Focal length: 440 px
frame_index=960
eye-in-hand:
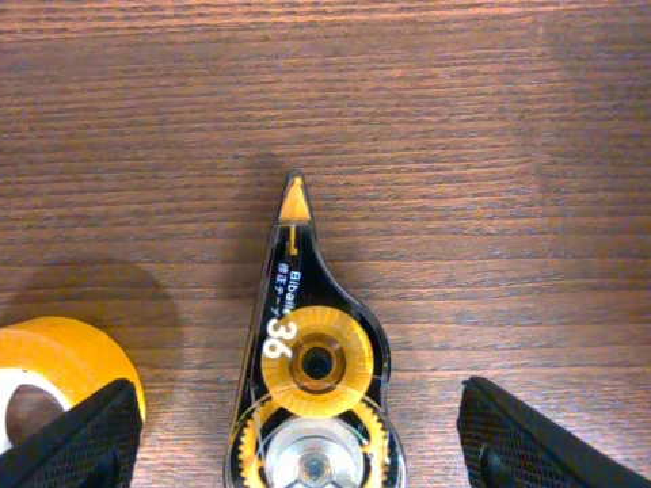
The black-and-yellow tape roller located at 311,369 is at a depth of eleven centimetres.
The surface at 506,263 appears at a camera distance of thirteen centimetres.
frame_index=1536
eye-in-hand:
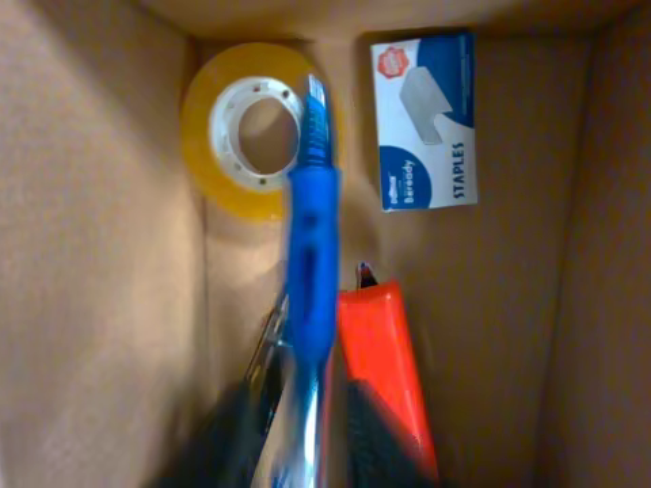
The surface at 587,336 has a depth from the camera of fourteen centimetres.
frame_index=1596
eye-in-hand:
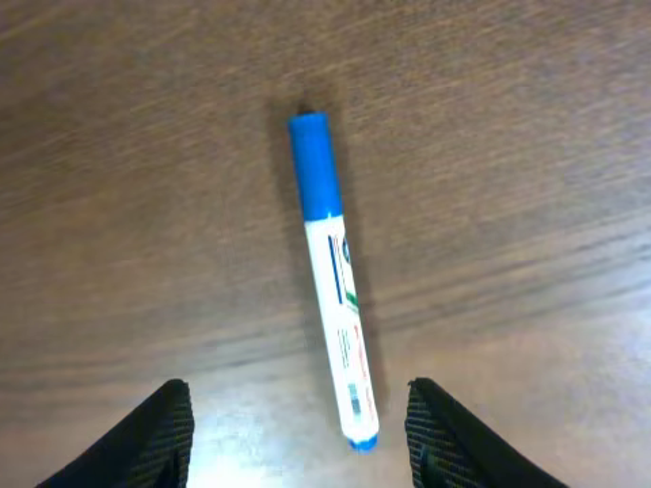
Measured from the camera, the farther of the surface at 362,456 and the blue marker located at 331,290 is the surface at 362,456.
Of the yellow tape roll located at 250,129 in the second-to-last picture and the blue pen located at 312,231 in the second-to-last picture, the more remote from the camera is the yellow tape roll.
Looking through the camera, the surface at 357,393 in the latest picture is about eighteen centimetres away.
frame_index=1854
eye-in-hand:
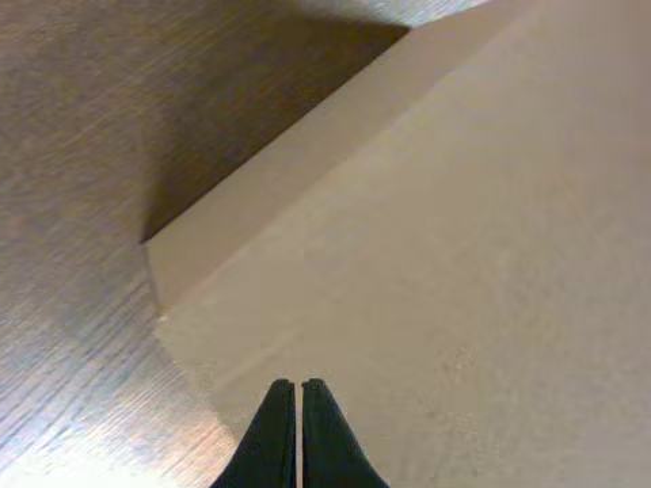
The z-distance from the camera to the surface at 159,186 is twenty-one centimetres.
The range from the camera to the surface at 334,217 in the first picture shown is thirteen centimetres.
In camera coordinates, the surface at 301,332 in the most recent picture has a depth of thirteen centimetres.
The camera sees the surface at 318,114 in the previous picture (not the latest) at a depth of sixteen centimetres.
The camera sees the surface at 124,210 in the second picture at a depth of twelve centimetres.
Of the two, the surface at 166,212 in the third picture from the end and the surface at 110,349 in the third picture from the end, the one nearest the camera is the surface at 110,349 in the third picture from the end.
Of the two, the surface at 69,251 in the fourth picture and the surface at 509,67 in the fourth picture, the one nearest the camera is the surface at 509,67 in the fourth picture.
